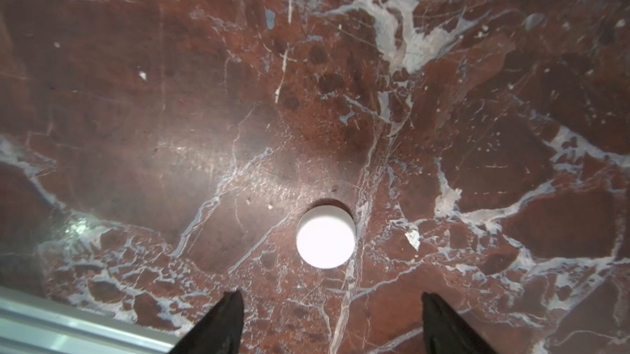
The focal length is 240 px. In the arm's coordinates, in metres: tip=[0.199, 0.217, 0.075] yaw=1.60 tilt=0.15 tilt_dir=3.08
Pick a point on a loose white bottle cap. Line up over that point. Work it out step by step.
Loose white bottle cap: at (325, 237)
Spot straight below the gripper: (330, 222)
Offset right in the image ≈ -0.003 m
Offset up in the image ≈ -0.010 m
Image right, in the arm's axes = (cos(yaw), sin(yaw)) = (cos(1.60), sin(1.60)) = (-0.029, 1.000)
Image up, in the arm's axes = (-sin(yaw), cos(yaw)) = (-1.000, -0.029)
Move = offset right * image right + offset up * image up = -0.003 * (-0.029, 1.000) + (-0.010) * (-1.000, -0.029) = (0.010, -0.003) m
New position = tip + move = (0.199, 0.217) + (0.010, -0.003) = (0.209, 0.214) m
Distance to move = sqrt(0.010^2 + (-0.003)^2) = 0.010 m
Already lined up (within 0.02 m)? 0.010 < 0.02, so yes
